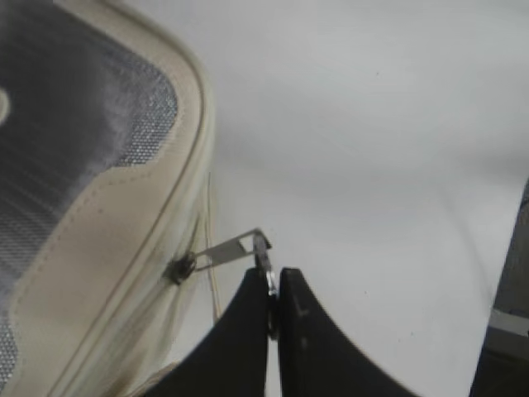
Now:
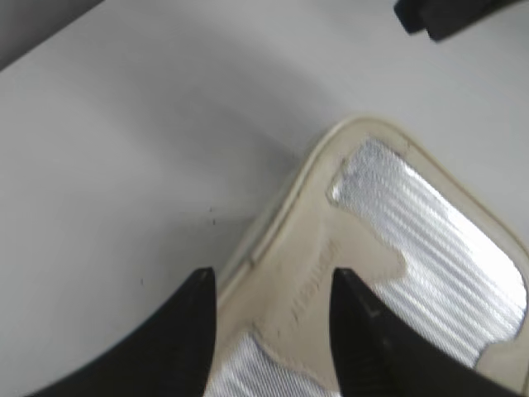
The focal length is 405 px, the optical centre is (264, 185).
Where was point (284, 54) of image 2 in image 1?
out of view
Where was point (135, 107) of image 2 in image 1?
out of view
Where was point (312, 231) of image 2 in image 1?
out of view
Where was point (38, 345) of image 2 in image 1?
out of view
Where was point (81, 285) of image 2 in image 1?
out of view
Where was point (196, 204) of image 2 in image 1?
out of view
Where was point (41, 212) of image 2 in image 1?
out of view
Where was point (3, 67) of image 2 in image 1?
out of view
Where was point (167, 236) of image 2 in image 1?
out of view
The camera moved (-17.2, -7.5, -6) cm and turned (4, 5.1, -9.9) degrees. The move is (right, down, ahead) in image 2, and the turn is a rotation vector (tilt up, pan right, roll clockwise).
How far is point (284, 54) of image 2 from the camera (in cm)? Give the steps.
Match in image 1: out of view, so can't triangulate
Estimated depth: about 43.1 cm
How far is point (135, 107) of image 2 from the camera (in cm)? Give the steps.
Match in image 1: out of view, so can't triangulate
Estimated depth: about 36.7 cm
